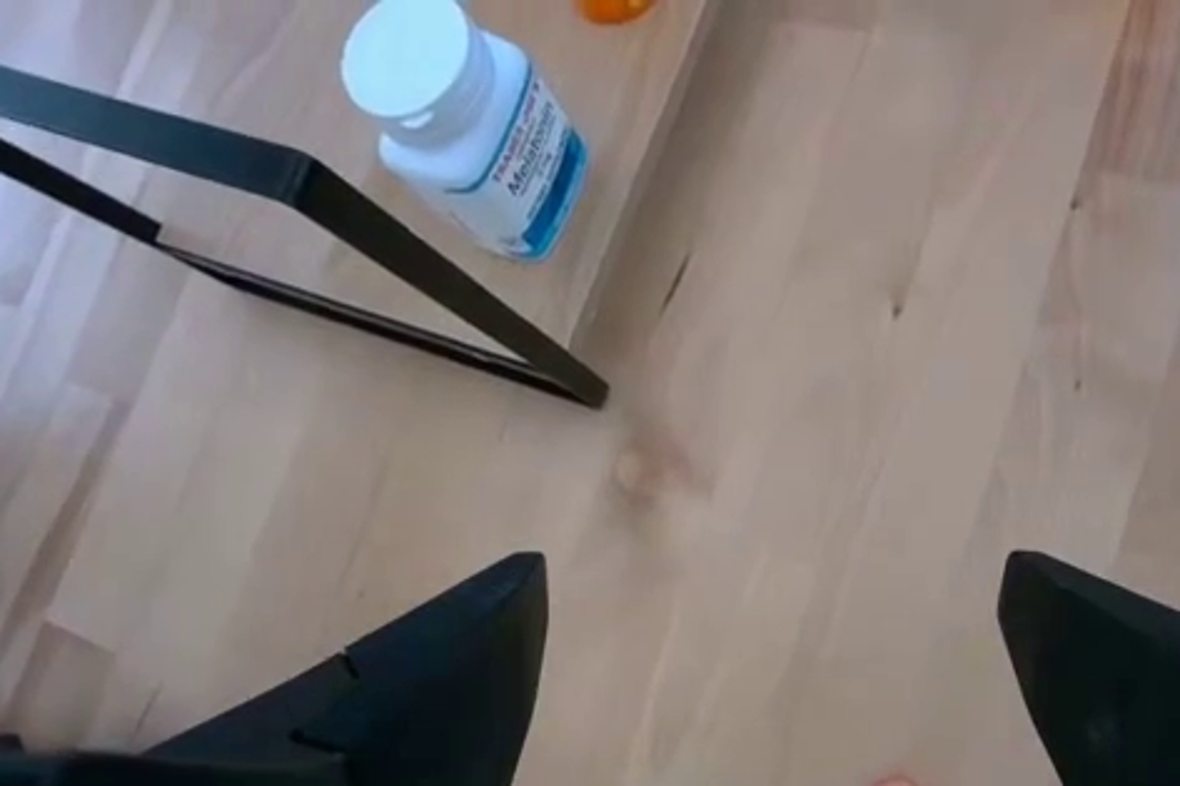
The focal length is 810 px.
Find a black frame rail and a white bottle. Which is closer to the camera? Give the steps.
Black frame rail: at (225, 158), depth ~ 15.8 cm
White bottle: at (480, 140), depth ~ 23.7 cm
Depths: 15.8 < 23.7
Closer: black frame rail
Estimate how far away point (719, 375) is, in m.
0.319
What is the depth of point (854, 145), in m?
0.324
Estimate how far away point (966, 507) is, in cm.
29.0
